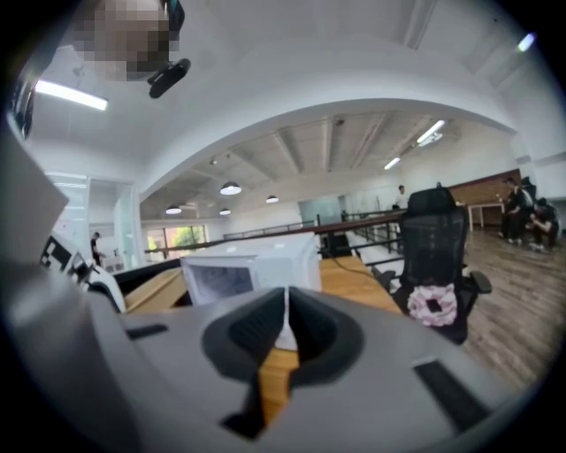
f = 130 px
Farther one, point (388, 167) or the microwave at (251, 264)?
point (388, 167)

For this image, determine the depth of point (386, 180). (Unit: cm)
Estimated at 456.6 cm.

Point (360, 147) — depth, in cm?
Approximately 388.9 cm.

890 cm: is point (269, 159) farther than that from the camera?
no

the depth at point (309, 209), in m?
5.598 m or so.

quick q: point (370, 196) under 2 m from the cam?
no

